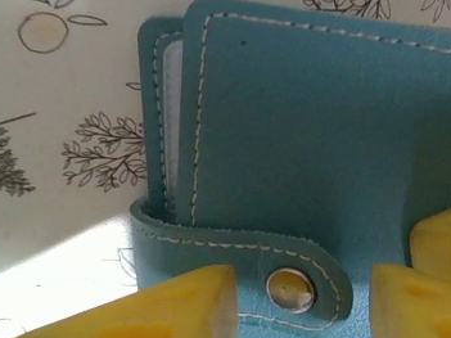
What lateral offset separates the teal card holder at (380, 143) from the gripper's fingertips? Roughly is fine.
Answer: right: 13 mm
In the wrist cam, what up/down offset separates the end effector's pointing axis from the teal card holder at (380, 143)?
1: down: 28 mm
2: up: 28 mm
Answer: 2
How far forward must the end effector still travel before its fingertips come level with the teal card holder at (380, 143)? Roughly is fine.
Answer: 6 mm
